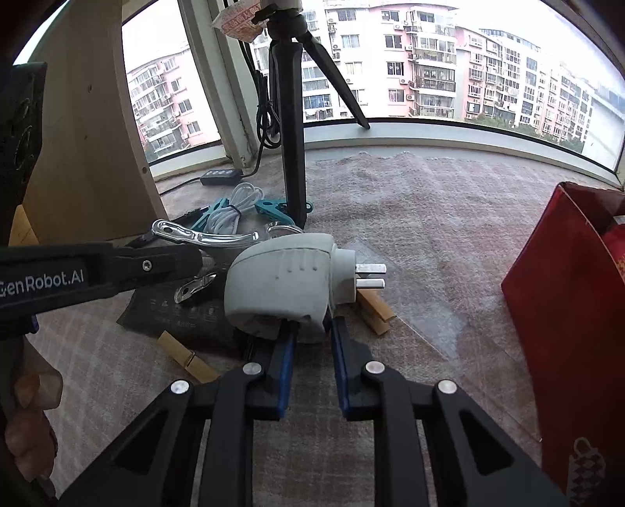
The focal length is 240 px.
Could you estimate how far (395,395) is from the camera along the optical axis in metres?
0.062

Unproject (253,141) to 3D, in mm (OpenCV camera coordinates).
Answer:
(-80, -158, 287)

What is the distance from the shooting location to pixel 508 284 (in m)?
0.121

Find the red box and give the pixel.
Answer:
(566, 312)

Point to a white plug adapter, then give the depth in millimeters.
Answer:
(284, 280), 101 millimeters

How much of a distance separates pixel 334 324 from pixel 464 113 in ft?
1.173

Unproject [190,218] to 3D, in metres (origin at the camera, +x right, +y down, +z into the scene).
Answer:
(-0.134, -0.044, 0.235)

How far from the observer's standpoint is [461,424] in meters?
0.046

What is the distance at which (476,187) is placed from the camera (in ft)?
0.676

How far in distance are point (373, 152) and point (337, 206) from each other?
0.114m

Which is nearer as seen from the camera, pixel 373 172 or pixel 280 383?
pixel 280 383

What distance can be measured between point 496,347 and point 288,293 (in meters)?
0.131

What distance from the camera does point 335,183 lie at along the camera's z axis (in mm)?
236

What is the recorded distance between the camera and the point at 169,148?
1.104ft

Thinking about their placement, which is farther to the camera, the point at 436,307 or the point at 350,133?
the point at 350,133

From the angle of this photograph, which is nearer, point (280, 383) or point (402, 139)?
point (280, 383)

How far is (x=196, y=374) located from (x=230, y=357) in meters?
0.025

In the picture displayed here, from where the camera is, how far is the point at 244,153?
0.288 metres

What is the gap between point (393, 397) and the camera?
6.2 cm
